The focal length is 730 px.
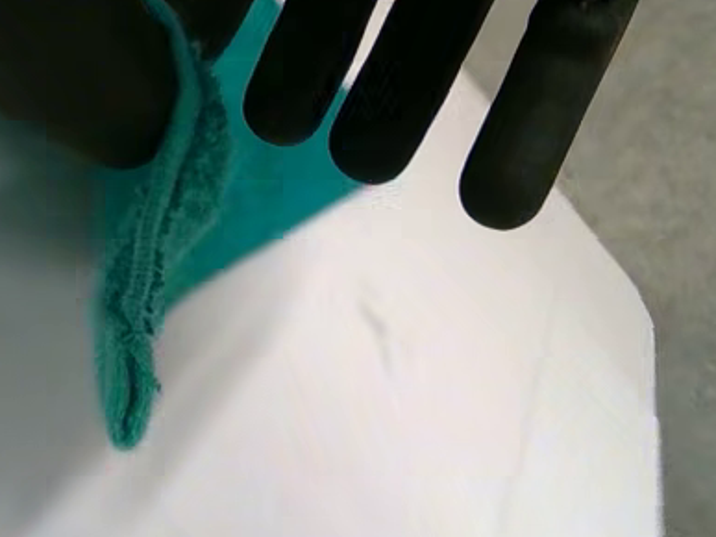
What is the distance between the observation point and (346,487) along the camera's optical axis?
0.290m

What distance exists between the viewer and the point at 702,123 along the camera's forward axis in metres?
0.637

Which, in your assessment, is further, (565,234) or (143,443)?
(565,234)

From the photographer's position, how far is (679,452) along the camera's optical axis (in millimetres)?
791

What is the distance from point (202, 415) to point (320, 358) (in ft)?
0.233

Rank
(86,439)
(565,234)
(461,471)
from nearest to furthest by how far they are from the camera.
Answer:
(86,439) < (461,471) < (565,234)

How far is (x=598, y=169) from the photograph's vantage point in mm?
682

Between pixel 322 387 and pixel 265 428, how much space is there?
39mm

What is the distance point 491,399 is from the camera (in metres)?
0.396

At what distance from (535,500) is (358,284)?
0.138 metres

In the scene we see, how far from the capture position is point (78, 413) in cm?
22.5

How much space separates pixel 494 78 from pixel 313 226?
0.374 metres

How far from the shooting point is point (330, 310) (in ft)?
1.101

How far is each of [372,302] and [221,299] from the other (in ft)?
0.310

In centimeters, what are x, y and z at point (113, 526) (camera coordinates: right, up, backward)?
(-7.3, -7.7, -21.7)

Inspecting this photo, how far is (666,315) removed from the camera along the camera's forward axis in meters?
0.724

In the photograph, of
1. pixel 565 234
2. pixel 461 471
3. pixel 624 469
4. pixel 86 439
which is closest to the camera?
pixel 86 439

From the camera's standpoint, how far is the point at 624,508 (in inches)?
17.60

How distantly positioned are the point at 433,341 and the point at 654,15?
39.0 centimetres

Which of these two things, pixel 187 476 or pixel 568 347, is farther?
pixel 568 347

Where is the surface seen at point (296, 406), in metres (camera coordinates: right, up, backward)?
(-0.025, -0.054, -0.291)

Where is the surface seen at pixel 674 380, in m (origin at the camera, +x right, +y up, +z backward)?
(0.303, -0.106, -0.753)

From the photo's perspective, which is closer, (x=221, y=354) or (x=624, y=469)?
(x=221, y=354)
